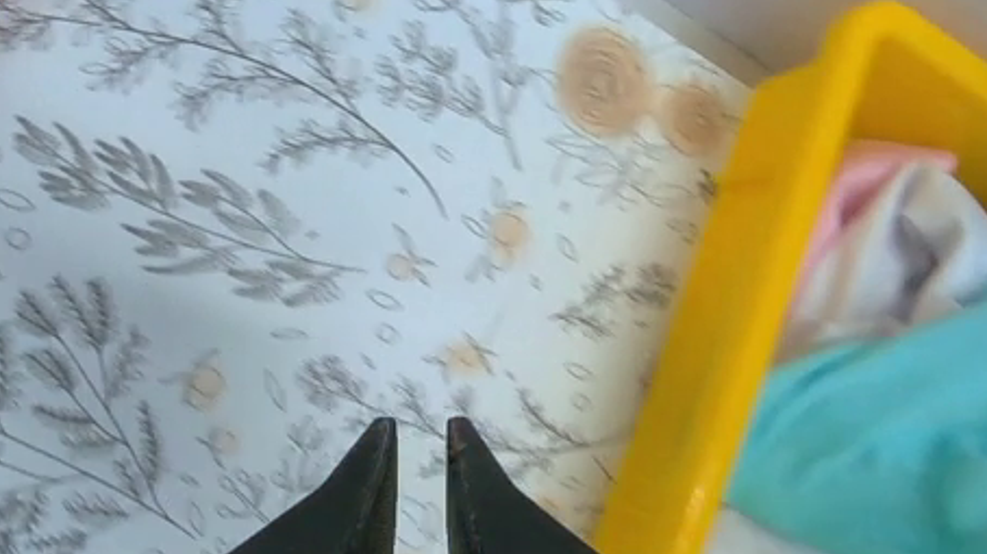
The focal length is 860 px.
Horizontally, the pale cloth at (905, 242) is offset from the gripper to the right.
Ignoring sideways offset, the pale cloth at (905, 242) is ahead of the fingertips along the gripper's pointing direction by 5.7 inches.
